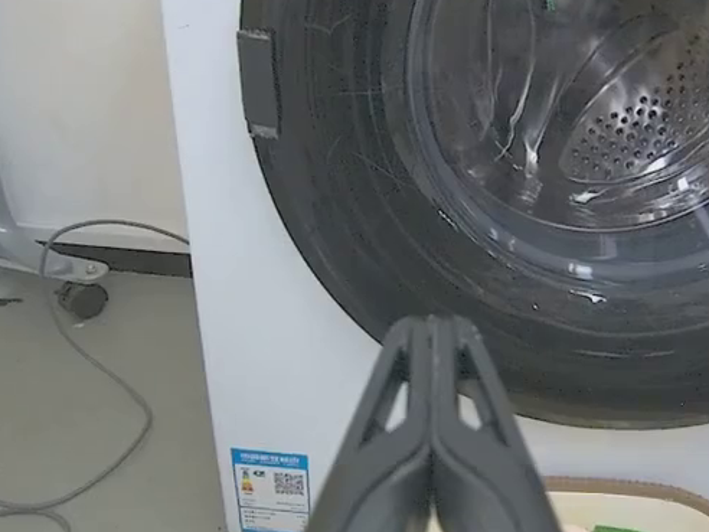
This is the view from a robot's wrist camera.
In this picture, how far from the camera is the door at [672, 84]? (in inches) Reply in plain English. In this image, the depth of the door at [672, 84] is roughly 18.3 inches.
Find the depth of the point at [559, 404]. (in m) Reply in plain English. The z-distance from the camera to the point at [559, 404] is 0.506 meters.
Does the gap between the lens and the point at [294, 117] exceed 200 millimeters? yes
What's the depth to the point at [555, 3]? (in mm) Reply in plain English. The camera is separated from the point at [555, 3] by 454 millimeters.
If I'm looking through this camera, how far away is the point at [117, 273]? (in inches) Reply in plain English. The distance between the lens and the point at [117, 273] is 48.6 inches.
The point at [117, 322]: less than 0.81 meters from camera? no
